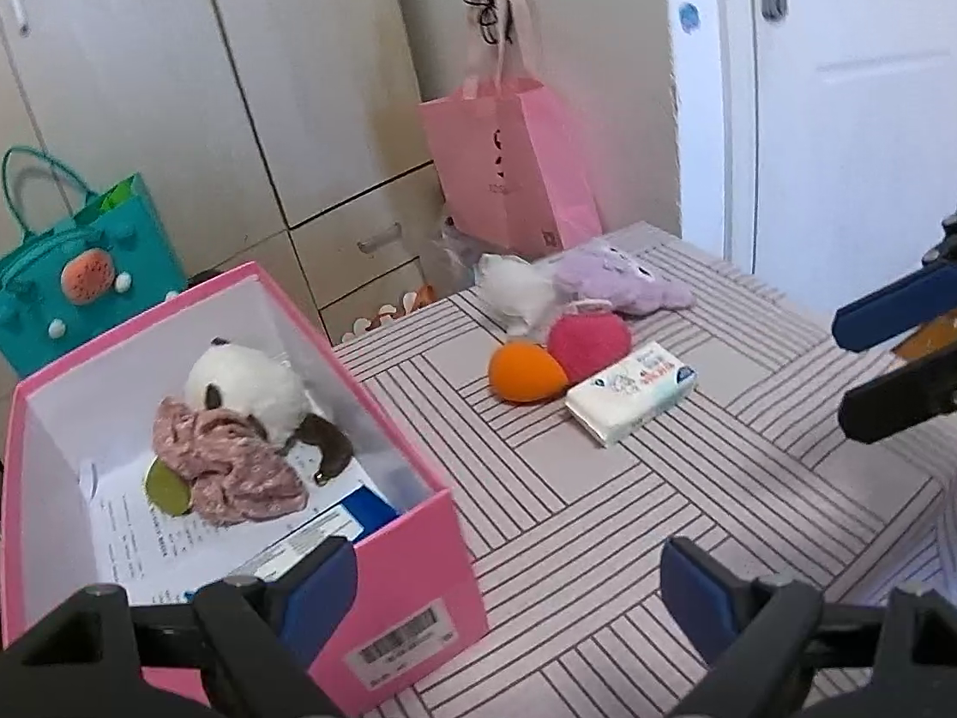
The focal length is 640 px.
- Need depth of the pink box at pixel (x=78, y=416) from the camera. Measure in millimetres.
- Around 395 mm.
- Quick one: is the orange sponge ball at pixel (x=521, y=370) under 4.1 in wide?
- yes
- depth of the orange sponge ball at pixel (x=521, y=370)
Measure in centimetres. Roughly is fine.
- The depth is 42 cm.
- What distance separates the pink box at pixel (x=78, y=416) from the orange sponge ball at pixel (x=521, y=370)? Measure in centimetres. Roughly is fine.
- The distance is about 33 cm.
